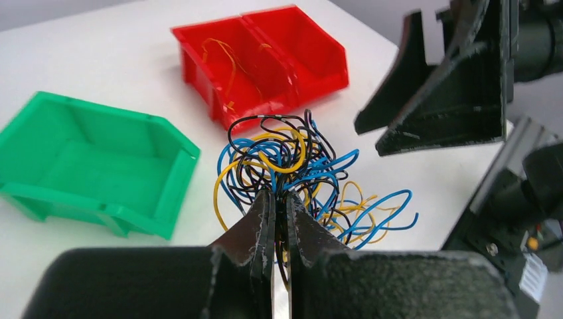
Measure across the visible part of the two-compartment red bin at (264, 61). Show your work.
Real size ≈ 27.0 cm
Edges: (185, 81), (341, 46)
Size in the image = √((341 − 185)² + (81 − 46)²) = 160 px
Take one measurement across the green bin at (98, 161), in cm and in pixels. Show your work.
Real size ≈ 12.9 cm
Edges: (83, 220), (108, 106)
Size in the image = √((108 − 83)² + (220 − 106)²) = 117 px
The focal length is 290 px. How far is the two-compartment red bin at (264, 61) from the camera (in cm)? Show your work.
Distance from the camera = focal length × real size / size in the image = 290 × 27.0 / 160 = 48.9 cm
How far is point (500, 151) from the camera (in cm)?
53.7
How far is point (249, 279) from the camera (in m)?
0.046
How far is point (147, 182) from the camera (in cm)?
36.3
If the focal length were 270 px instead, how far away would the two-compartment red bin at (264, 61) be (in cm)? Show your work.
Distance from the camera = focal length × real size / size in the image = 270 × 27.0 / 160 = 45.6 cm
